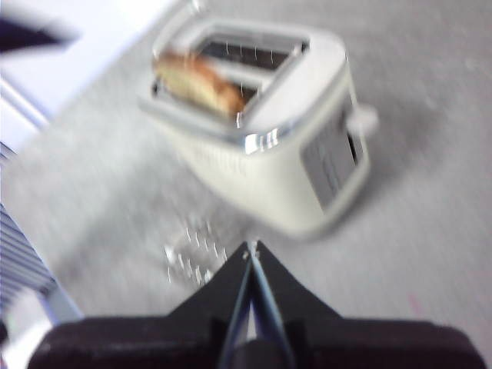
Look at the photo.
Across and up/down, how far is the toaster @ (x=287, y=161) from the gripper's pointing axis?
right: 0.032m; down: 0.022m

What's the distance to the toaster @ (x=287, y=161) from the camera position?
approximately 0.311m

